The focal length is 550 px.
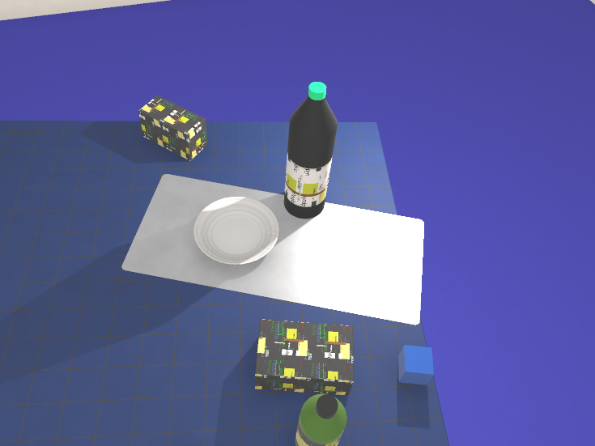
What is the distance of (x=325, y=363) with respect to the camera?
35.25 inches

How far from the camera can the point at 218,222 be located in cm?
112.8

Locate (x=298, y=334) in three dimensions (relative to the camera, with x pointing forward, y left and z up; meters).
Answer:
(0.923, -0.001, -0.189)

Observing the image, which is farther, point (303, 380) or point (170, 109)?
point (170, 109)

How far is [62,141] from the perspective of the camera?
124.4 cm

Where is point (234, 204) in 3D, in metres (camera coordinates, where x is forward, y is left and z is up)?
(1.145, 0.132, 0.039)

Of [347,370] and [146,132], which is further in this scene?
[146,132]

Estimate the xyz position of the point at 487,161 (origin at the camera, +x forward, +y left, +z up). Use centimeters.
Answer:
(252.0, -88.0, 28.5)

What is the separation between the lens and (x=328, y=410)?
2.446 ft

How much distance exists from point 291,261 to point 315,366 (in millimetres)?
254

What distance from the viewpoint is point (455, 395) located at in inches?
72.16

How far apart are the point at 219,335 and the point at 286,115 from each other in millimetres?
1790

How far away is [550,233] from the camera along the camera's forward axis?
2285 mm

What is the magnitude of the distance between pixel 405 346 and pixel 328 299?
0.176m

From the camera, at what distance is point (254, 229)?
44.27 inches

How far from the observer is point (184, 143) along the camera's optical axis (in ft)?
3.929

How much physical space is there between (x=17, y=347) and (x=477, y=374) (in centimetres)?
148.2

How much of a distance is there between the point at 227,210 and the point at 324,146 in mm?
268

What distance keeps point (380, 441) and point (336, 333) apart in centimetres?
18.5

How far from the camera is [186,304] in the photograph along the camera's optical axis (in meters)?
1.015
